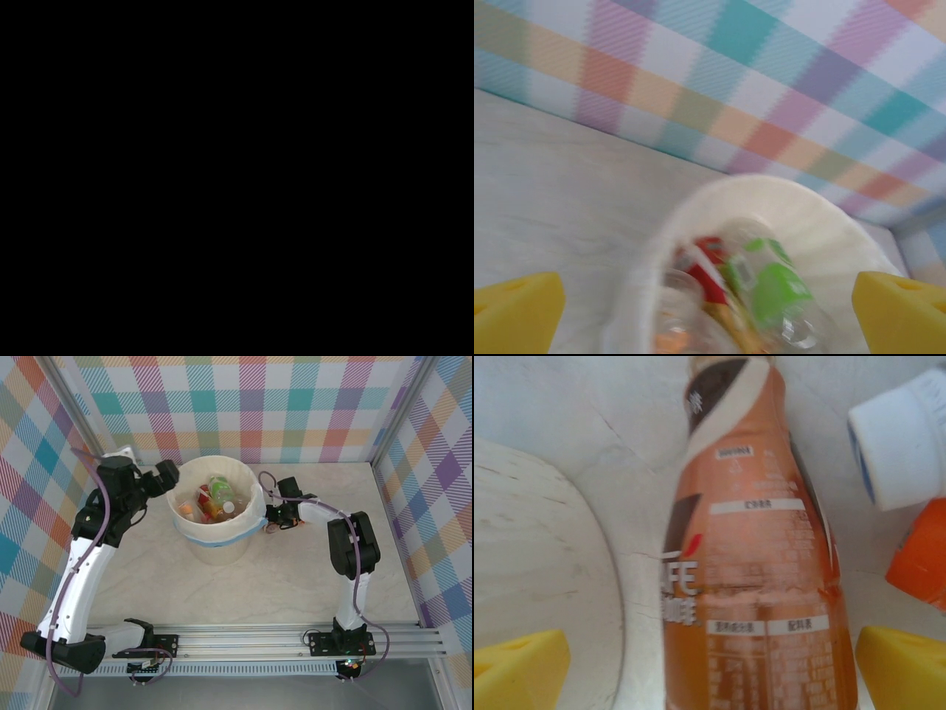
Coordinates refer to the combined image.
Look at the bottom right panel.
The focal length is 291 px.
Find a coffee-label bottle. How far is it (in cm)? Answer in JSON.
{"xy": [758, 577], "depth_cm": 7.0}
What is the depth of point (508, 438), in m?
0.203
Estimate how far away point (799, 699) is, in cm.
6.4
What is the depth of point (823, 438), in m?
0.114
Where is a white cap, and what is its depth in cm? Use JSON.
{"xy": [898, 444], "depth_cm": 6.7}
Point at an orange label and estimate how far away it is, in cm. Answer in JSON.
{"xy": [920, 555], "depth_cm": 7.7}
